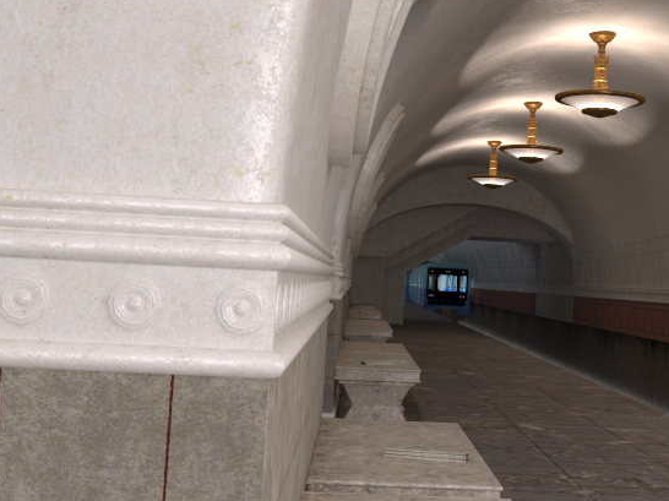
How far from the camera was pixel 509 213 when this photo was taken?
28641 mm

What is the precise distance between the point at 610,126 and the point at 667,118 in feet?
7.18

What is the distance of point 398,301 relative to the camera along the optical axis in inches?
1127

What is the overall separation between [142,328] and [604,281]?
22.8 metres

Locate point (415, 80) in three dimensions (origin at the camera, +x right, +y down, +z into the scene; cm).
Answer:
(70, -147, 928)

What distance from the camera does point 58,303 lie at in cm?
167

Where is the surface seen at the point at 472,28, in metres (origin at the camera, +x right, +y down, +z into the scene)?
(1.21, -1.95, 9.40)

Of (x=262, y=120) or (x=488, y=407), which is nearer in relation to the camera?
(x=262, y=120)

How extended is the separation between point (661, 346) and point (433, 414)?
11189mm

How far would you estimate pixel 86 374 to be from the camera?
65.7 inches

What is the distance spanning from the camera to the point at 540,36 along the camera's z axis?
38.4 ft

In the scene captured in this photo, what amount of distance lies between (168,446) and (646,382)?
19.7 meters

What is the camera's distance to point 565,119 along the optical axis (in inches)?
695

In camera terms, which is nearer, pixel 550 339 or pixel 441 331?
pixel 441 331

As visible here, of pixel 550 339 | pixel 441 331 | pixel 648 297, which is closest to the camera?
pixel 648 297

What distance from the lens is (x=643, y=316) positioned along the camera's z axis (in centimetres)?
2023

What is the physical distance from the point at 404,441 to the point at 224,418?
8.80 ft

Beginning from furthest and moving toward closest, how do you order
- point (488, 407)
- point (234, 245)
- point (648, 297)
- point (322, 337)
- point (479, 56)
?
point (648, 297) → point (479, 56) → point (488, 407) → point (322, 337) → point (234, 245)

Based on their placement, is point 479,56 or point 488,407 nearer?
point 488,407

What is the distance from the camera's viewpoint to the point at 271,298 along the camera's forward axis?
1.66 meters

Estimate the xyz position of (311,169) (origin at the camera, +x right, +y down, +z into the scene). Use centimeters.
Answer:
(-5, -18, 248)

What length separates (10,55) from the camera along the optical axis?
5.53 ft

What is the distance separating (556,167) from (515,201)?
3.99m
